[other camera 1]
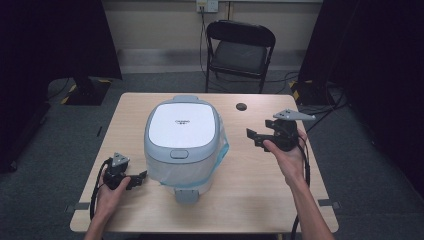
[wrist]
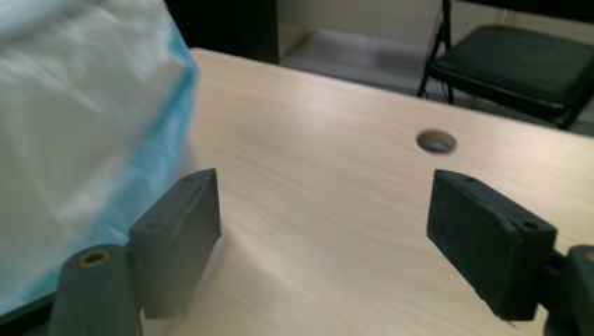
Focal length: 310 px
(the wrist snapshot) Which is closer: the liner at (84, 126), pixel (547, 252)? Pixel (547, 252).
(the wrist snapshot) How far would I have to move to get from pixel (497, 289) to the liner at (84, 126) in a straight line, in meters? 0.157 metres.
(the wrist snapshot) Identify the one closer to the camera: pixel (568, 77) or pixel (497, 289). Pixel (497, 289).
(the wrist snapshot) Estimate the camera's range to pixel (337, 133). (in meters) 0.425 metres.
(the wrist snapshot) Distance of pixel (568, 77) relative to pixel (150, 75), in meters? 1.096 metres.
